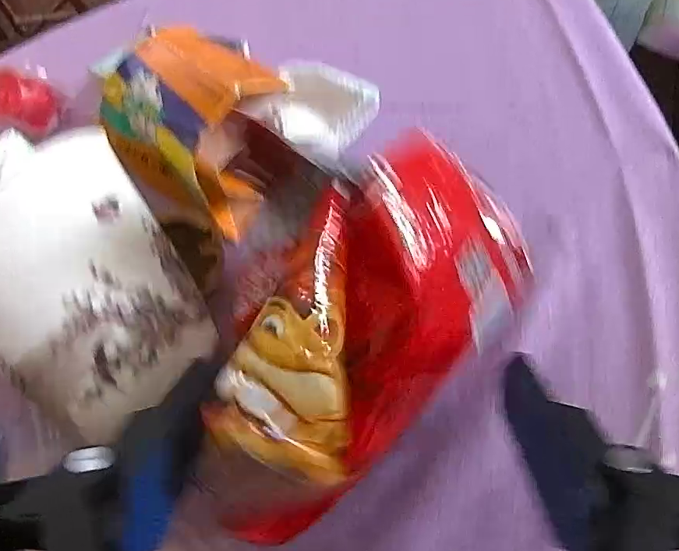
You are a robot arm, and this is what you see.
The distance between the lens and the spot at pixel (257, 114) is 14.0 centimetres.
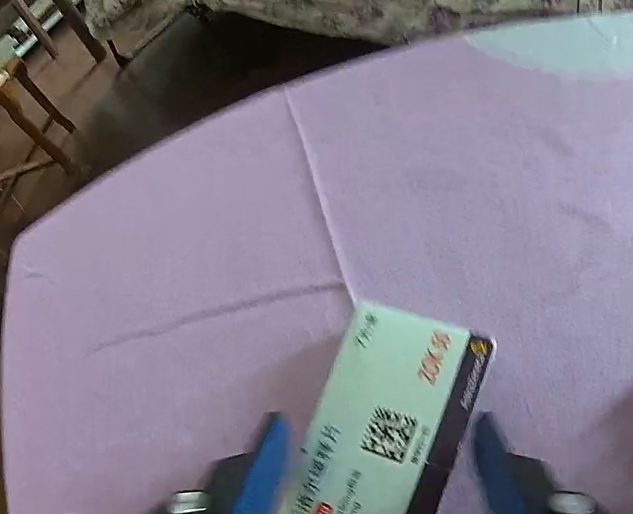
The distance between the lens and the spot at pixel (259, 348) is 15.2 centimetres.
